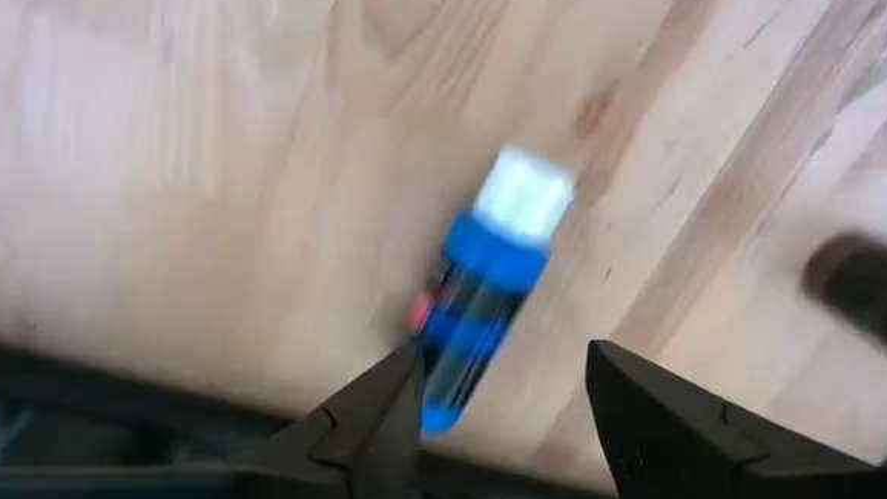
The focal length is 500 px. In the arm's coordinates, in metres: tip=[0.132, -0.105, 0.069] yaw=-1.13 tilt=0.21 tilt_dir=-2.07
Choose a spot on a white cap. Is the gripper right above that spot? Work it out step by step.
White cap: pixel (525, 195)
Spot straight below the gripper: (457, 215)
Error right in the picture ≈ 0.023 m
Error up in the picture ≈ 0.009 m
Picture right, in the arm's axes = (cos(yaw), sin(yaw)) = (cos(-1.13), sin(-1.13)) = (0.427, -0.904)
Picture up, in the arm's axes = (-sin(yaw), cos(yaw)) = (0.904, 0.427)
Move = error right · picture right + error up · picture up = 0.023 · (0.427, -0.904) + 0.009 · (0.904, 0.427) = (0.018, -0.017) m
New position = tip + move = (0.132, -0.105) + (0.018, -0.017) = (0.150, -0.122) m
Distance to move = √(0.018² + (-0.017)²) = 0.025 m
Lined up (within 0.02 m)? 0.025 ≥ 0.02, so no
